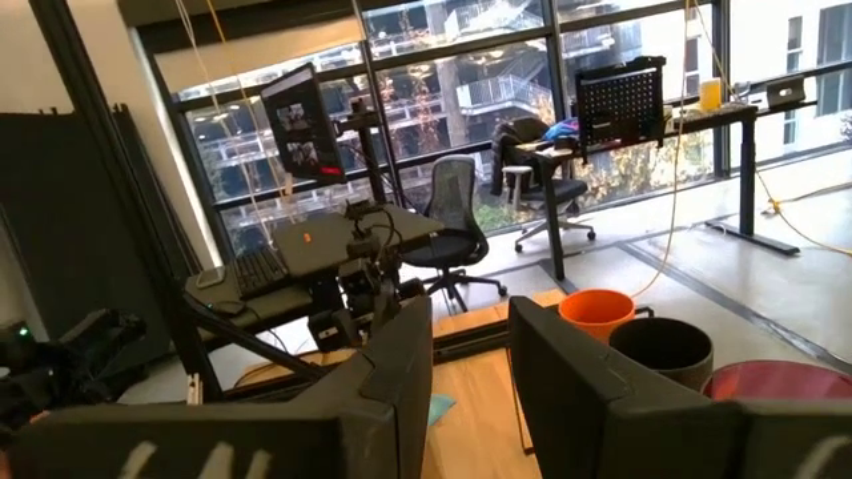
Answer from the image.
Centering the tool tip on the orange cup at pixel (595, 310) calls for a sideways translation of eighteen centimetres right.
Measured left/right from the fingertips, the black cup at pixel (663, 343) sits nineteen centimetres right.
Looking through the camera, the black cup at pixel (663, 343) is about thirty-seven centimetres away.
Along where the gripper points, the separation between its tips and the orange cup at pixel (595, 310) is thirty-five centimetres.
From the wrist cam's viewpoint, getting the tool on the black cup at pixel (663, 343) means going down.
